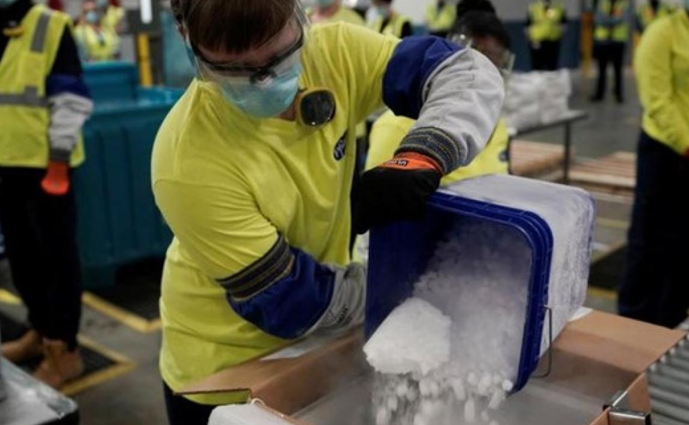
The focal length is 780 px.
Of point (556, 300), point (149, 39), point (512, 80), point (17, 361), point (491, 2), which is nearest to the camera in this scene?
point (556, 300)

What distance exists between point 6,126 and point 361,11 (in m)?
4.11

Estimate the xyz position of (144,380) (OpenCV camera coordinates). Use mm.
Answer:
(-798, 672, 3101)

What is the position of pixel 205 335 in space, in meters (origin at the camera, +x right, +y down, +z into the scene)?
(-0.24, 0.21, 1.31)

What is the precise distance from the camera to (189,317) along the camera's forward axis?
1.33 meters

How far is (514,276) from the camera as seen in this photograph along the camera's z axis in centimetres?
100

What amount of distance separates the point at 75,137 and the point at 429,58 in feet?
6.48

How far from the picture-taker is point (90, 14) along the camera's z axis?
10.3 meters

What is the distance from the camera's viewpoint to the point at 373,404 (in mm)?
1008

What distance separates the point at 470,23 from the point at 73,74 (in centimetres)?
147

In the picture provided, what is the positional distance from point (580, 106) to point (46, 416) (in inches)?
365

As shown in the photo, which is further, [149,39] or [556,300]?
[149,39]

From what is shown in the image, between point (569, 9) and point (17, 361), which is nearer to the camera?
point (17, 361)

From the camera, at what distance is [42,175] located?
285 centimetres

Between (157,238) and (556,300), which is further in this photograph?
(157,238)

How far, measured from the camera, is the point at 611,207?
5.33m

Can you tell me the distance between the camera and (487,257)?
1.03 metres

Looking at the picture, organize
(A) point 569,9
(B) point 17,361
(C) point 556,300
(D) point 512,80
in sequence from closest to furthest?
(C) point 556,300 → (B) point 17,361 → (D) point 512,80 → (A) point 569,9

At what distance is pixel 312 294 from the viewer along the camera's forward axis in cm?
115

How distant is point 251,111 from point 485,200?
0.37 m

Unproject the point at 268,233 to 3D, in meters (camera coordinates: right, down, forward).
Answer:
(-0.11, 0.03, 1.14)

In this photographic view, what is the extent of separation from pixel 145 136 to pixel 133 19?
229 cm

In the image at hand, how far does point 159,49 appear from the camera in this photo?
6.65 meters
